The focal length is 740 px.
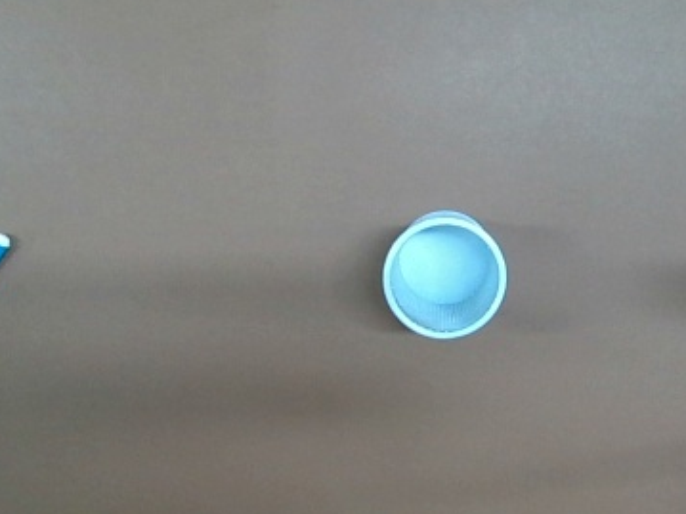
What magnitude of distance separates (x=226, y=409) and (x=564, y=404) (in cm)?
30.7

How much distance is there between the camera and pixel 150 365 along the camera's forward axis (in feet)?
2.224

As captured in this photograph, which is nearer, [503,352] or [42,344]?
[503,352]

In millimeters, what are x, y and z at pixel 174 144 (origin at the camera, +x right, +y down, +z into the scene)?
(-142, -94, 648)

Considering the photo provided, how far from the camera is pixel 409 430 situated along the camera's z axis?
66.0 centimetres

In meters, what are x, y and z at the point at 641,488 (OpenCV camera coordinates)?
(0.272, 0.211, 0.643)

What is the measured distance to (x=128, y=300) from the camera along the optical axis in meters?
0.671

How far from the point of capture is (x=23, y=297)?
26.84 inches

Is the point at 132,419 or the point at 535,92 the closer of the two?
the point at 535,92

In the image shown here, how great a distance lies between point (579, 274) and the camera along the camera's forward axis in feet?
2.047

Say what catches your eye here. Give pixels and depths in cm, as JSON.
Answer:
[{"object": "blue cup", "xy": [446, 274], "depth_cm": 62.9}]

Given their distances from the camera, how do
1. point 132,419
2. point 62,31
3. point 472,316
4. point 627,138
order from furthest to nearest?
point 132,419 → point 62,31 → point 627,138 → point 472,316

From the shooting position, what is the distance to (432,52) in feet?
2.014

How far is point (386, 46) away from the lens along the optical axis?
24.31 inches

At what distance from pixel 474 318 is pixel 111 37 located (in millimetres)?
378

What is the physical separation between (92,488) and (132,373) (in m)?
0.125

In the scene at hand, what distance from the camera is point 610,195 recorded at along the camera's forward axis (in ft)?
2.010

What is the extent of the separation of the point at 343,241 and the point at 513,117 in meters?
0.175
